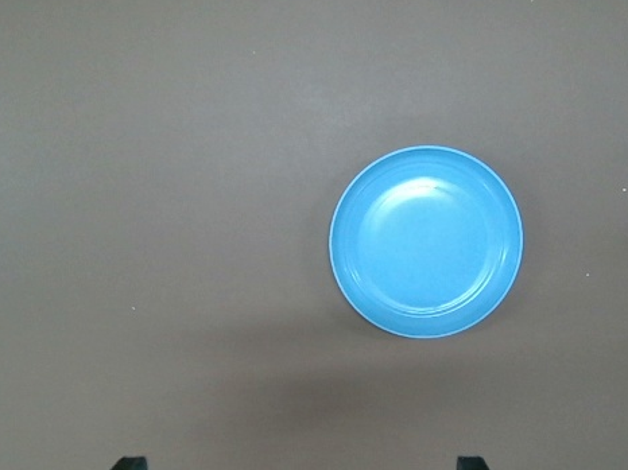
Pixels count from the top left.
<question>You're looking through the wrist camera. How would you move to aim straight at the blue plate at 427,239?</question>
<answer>10.5 cm to the right, 6.2 cm up</answer>
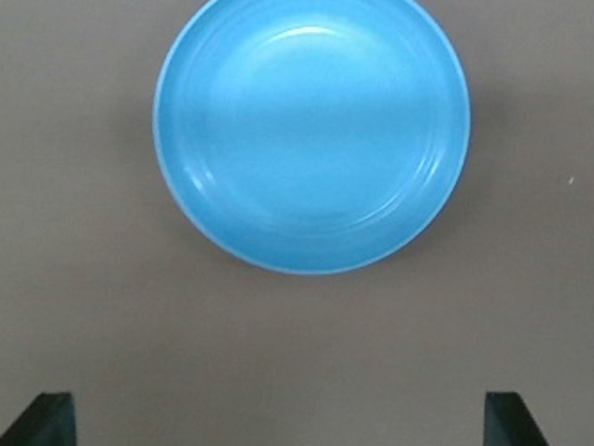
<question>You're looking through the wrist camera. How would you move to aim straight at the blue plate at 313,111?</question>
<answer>0.2 cm to the right, 5.9 cm up</answer>
